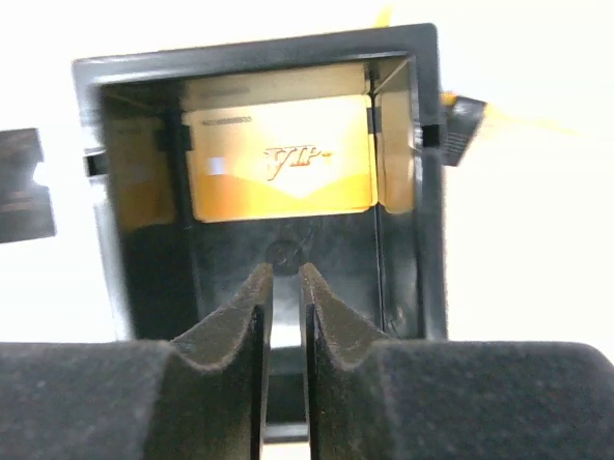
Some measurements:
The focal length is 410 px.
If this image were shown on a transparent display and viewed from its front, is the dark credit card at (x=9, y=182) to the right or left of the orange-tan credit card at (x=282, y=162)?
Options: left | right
left

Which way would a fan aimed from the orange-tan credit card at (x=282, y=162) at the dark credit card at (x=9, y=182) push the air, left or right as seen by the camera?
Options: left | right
left

